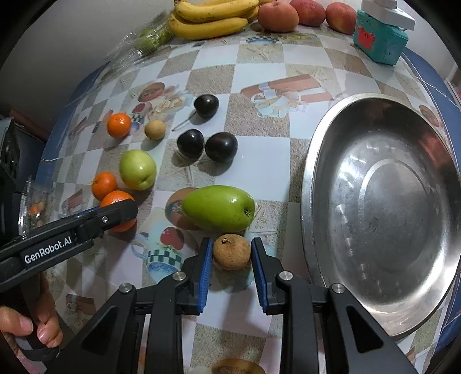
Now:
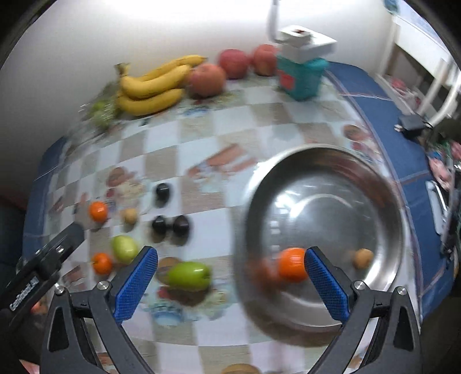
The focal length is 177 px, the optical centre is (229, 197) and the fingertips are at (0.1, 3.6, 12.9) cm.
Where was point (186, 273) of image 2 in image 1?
[213, 202]
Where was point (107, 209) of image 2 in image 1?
[129, 124]
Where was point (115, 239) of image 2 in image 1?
[125, 154]
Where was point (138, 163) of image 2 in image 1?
[182, 78]
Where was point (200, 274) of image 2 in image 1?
[235, 206]
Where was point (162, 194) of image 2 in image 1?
[204, 107]
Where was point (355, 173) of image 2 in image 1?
[432, 152]
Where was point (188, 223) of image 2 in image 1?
[236, 142]
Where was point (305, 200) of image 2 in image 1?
[382, 162]
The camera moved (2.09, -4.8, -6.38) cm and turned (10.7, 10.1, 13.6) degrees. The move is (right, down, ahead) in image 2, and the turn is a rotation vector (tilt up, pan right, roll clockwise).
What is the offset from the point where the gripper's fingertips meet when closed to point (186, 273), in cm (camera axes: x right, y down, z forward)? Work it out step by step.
Match in image 1: (213, 202)
Lens distortion: too large to triangulate
Estimated depth ≈ 17.7 cm
Right of the camera ≈ -4.7 cm
Down from the camera ≈ 8.3 cm
Offset = (right, down, depth) − fingertips = (-4.7, 8.3, 17.7) − (0.1, 3.6, 12.9) = (-4.8, 4.7, 4.8) cm
Between the fingers? no
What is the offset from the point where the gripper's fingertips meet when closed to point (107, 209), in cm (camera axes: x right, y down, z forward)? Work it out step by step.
Match in image 1: (129, 124)
Lens distortion: too large to triangulate
Estimated depth ≈ 24.8 cm
Right of the camera ≈ -20.8 cm
Down from the camera ≈ 2.1 cm
Offset = (right, down, depth) − fingertips = (-20.8, 2.1, 24.8) − (0.1, 3.6, 12.9) = (-20.9, -1.5, 11.9) cm
Between the fingers? no
